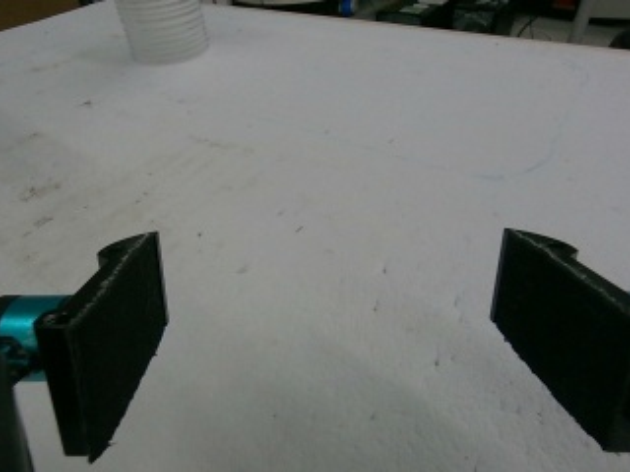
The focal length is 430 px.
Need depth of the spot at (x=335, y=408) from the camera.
~5.1 inches
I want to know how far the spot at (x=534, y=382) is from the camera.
~5.2 inches
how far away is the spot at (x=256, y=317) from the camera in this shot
~6.1 inches
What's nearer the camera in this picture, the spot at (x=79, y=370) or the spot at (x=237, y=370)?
the spot at (x=79, y=370)
